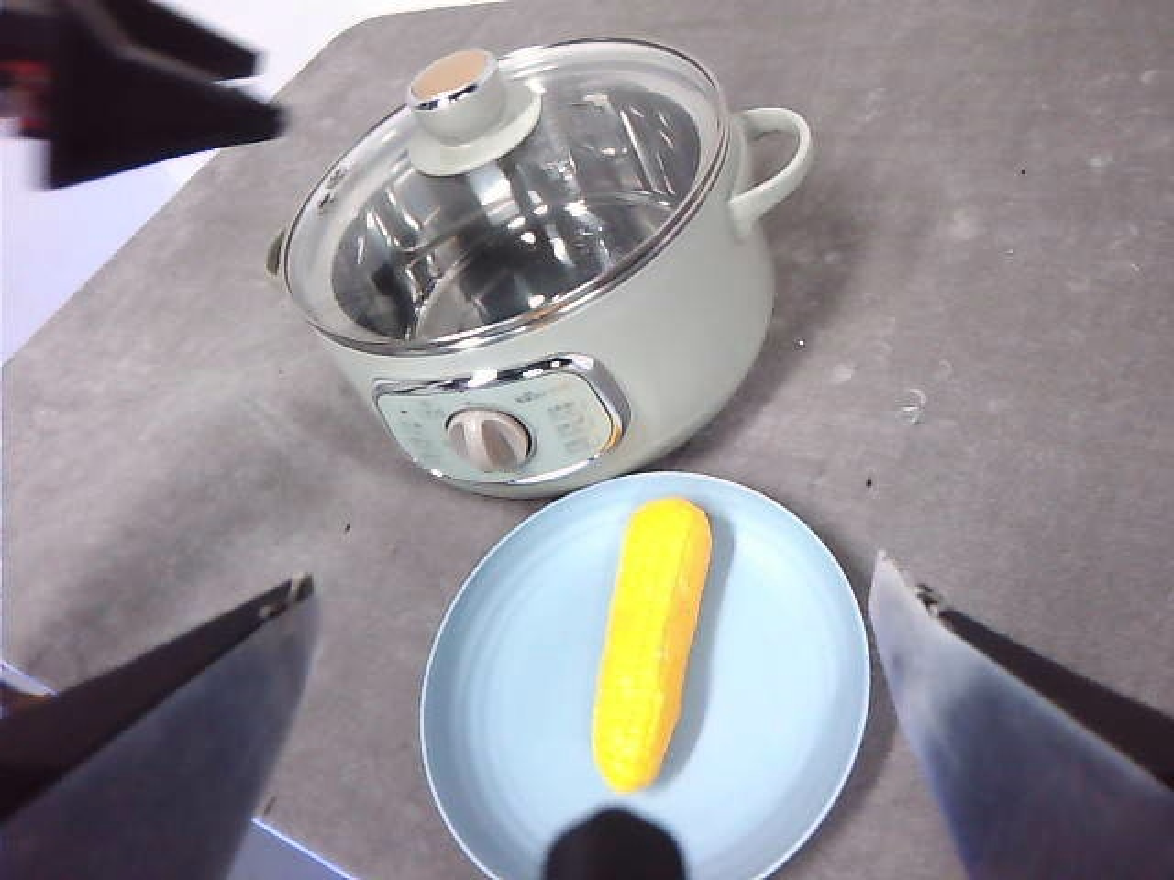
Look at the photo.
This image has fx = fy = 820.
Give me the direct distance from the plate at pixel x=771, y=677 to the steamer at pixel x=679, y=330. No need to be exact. 16cm
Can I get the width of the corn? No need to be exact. 4cm
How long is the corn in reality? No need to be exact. 13cm
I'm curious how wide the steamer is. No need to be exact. 24cm
